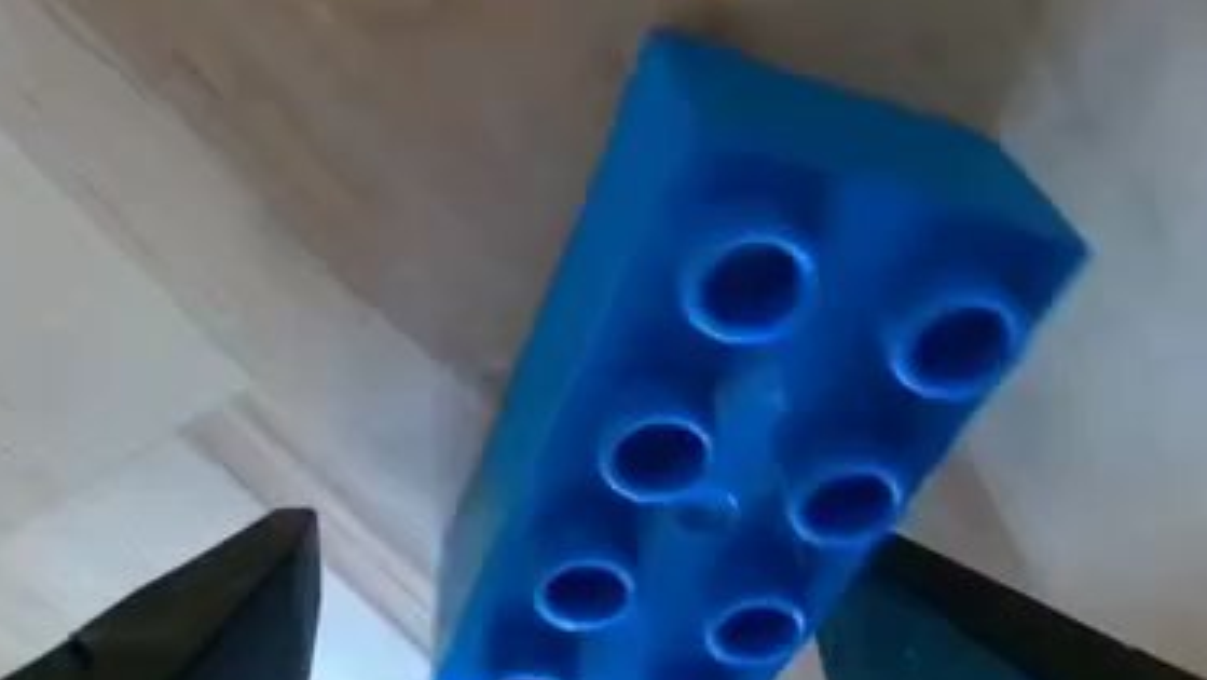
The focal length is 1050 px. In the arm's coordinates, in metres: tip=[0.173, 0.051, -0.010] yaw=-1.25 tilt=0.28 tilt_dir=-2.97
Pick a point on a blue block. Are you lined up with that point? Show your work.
Blue block: pixel (745, 490)
Spot straight below the gripper: (586, 565)
Gap right in the picture ≈ 0.012 m
Gap up in the picture ≈ 0.021 m
Picture right, in the arm's axes = (cos(yaw), sin(yaw)) = (cos(-1.25), sin(-1.25)) = (0.315, -0.949)
Picture up, in the arm's axes = (-sin(yaw), cos(yaw)) = (0.949, 0.315)
Move = gap right · picture right + gap up · picture up = 0.012 · (0.315, -0.949) + 0.021 · (0.949, 0.315) = (0.024, -0.005) m
Goal = tip + move = (0.173, 0.051) + (0.024, -0.005) = (0.197, 0.046) m
Length of the move = √(0.024² + (-0.005)²) = 0.025 m
Lined up (within 0.02 m)? 0.025 ≥ 0.02, so no
